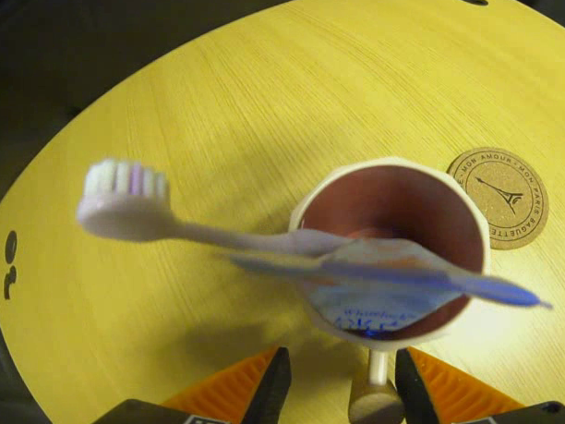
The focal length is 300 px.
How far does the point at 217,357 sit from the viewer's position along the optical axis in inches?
7.87

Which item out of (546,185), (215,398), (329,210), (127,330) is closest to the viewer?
(215,398)

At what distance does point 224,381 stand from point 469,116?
28.8 cm

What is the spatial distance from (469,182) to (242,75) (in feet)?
0.834

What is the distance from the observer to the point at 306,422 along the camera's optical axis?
167 millimetres

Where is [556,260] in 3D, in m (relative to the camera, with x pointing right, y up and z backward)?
(0.215, -0.043, -0.158)

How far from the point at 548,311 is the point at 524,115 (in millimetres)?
213

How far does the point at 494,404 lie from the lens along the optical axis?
6.3cm

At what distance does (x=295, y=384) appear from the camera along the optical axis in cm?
18.0

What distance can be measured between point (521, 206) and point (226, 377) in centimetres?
24.2

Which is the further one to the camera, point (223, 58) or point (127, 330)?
point (223, 58)

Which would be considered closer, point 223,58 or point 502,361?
point 502,361

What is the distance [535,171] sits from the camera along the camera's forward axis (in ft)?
0.610

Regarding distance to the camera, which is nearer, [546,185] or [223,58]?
[546,185]

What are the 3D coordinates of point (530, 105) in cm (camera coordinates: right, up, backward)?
(24.5, 13.3, -20.6)

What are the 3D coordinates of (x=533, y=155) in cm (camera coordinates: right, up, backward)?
(22.0, 6.3, -19.1)

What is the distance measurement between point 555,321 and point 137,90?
0.524 metres

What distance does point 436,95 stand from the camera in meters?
0.231

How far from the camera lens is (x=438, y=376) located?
0.307ft

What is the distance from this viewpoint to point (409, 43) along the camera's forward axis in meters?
0.262

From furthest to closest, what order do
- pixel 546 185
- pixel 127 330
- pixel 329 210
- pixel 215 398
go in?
pixel 127 330 > pixel 546 185 > pixel 329 210 > pixel 215 398

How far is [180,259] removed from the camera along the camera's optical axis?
232mm

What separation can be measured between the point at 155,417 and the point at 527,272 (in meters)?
0.249
